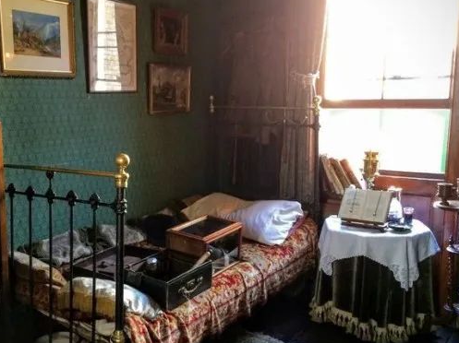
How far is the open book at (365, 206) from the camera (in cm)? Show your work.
Endpoints: (340, 203), (389, 207)
Physical span: about 31.1 cm
Apparent span = sqrt((389 - 340)^2 + (207 - 203)^2) = 49 px
Focal length: about 520 px
Distance = focal length * physical span / apparent span = 520 * 31.1 / 49 = 330.0 cm
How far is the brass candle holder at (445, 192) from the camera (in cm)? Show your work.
Endpoints: (445, 182), (445, 205)
Physical span: about 13.8 cm
Apparent span = 205 - 182 = 23 px
Distance = focal length * physical span / apparent span = 520 * 13.8 / 23 = 312.0 cm
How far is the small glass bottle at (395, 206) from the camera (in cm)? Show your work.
Endpoints: (394, 186), (395, 222)
Physical span: about 23.6 cm
Apparent span = sqrt((395 - 394)^2 + (222 - 186)^2) = 36 px
Distance = focal length * physical span / apparent span = 520 * 23.6 / 36 = 340.9 cm
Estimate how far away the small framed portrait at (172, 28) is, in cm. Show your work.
Endpoints: (170, 8), (170, 54)
Physical span: about 35.7 cm
Apparent span = 54 - 8 = 46 px
Distance = focal length * physical span / apparent span = 520 * 35.7 / 46 = 403.6 cm
